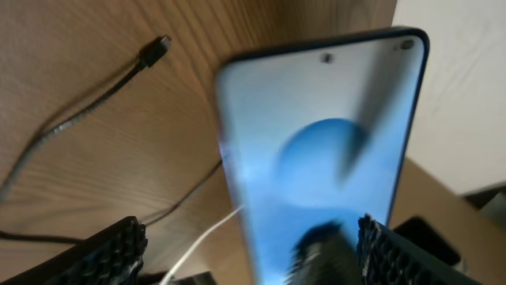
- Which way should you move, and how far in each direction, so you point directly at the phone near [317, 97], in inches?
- I'd say 0.9 inches right and 1.9 inches up.
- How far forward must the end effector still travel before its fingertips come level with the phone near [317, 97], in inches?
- 0.6 inches.
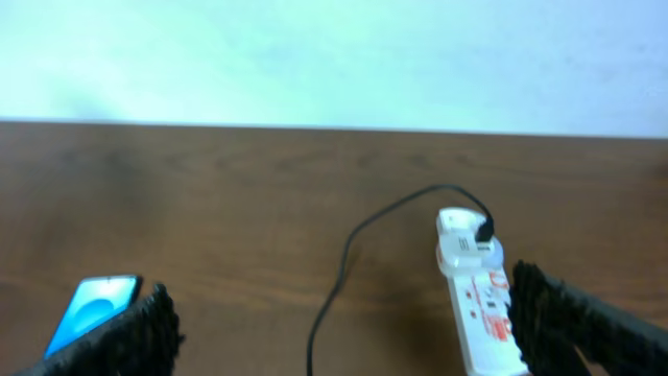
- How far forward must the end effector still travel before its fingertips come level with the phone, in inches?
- 9.4 inches.
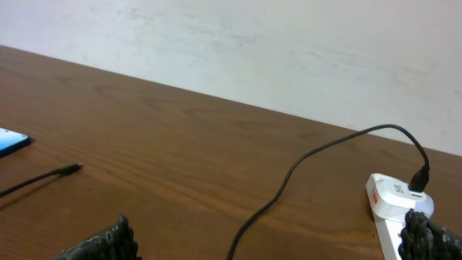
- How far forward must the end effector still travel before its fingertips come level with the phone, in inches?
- 10.2 inches.
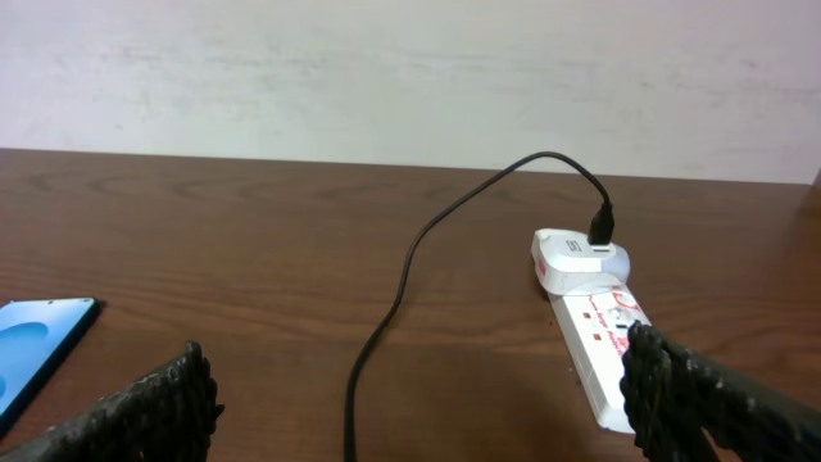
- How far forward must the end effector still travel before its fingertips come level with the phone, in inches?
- 7.2 inches.
